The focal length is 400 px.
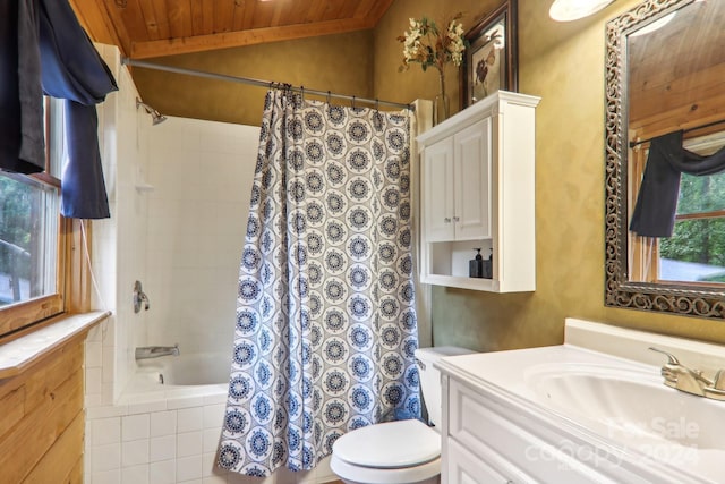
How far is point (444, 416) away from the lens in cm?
115

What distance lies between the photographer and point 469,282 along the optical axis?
169cm

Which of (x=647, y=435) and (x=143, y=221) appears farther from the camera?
(x=143, y=221)

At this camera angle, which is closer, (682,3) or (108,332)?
(682,3)

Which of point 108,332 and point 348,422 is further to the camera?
point 348,422

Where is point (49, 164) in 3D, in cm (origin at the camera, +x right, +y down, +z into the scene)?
(-116, -29, 147)

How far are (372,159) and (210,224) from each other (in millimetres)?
1379

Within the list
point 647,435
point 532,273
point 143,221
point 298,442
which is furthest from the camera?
point 143,221

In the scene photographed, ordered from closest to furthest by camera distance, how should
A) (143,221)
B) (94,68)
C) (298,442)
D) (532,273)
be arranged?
(94,68) → (532,273) → (298,442) → (143,221)

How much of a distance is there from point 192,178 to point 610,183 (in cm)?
253

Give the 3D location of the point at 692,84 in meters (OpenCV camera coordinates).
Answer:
(0.87, -0.41, 1.05)

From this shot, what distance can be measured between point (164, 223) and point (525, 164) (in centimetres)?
232

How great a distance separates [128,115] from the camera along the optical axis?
2002 millimetres

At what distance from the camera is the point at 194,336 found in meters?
2.79

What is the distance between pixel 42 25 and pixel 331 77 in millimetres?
2303

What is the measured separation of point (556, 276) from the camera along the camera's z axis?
57.6 inches

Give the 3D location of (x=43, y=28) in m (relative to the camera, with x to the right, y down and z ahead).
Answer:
(-0.88, -0.59, 1.10)

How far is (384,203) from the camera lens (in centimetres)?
215

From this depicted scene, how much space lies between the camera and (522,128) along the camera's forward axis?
5.04ft

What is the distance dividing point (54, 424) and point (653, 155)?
6.77 ft

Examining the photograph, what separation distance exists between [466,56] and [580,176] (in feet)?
3.16

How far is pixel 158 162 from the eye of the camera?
2703mm

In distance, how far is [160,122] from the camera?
261 centimetres
